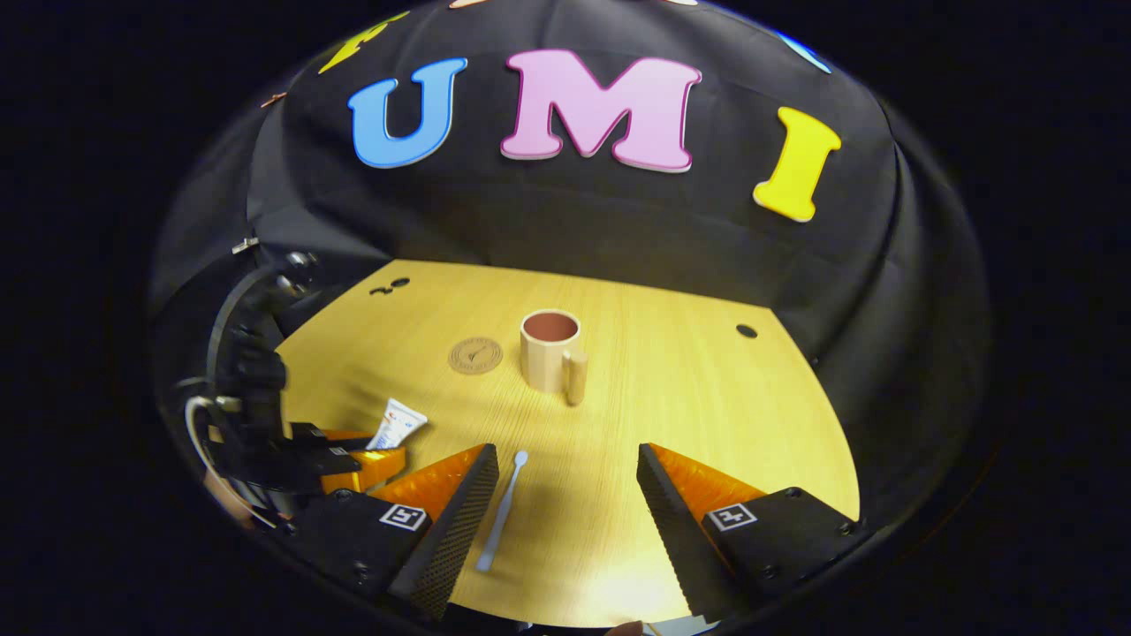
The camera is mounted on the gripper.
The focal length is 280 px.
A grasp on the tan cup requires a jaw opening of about 7.4 cm.
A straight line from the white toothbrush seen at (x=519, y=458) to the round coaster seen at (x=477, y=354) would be 21.4 cm long.
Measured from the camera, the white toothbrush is 29.3 cm away.
